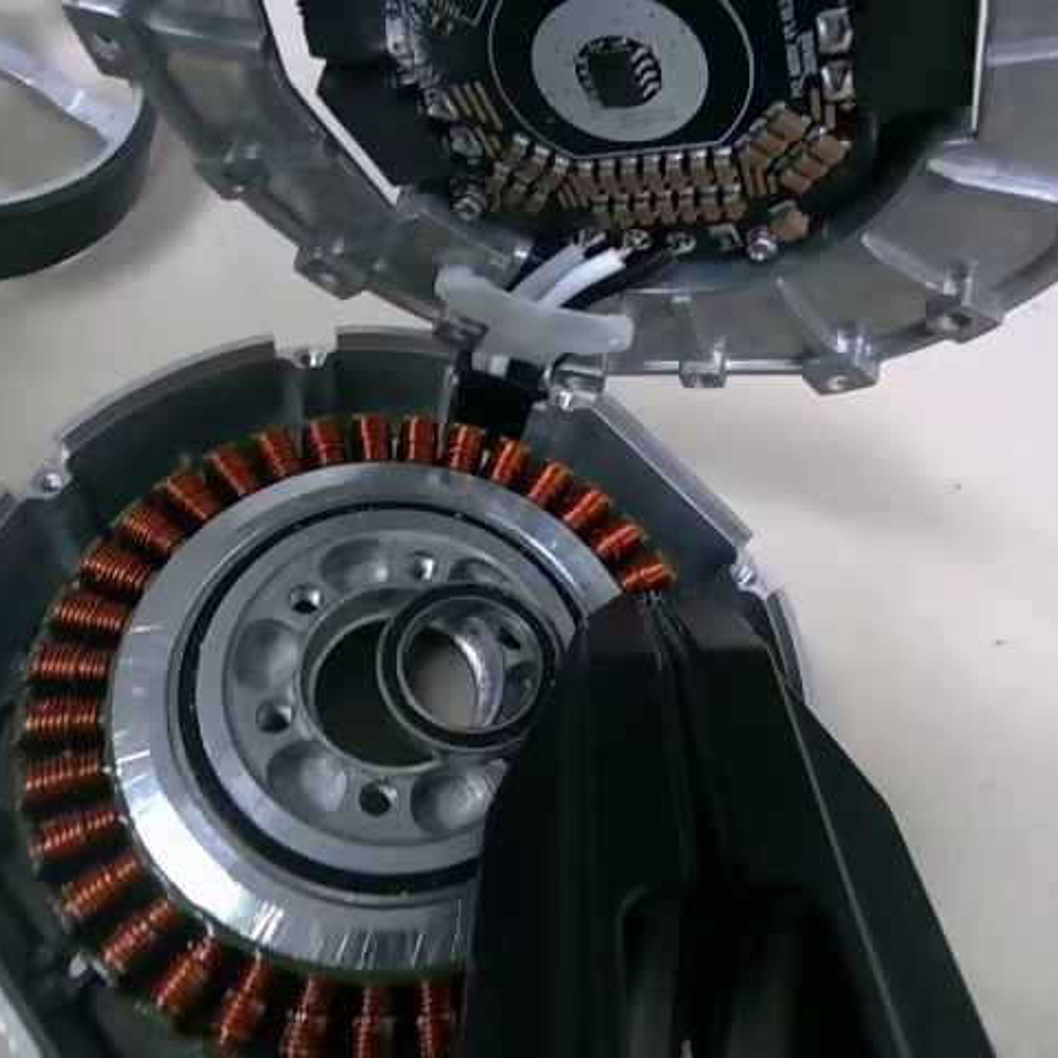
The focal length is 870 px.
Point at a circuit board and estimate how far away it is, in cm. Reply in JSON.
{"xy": [609, 87], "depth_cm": 8.2}
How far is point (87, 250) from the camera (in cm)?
15.2
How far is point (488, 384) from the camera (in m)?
0.119
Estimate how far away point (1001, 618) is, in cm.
14.4
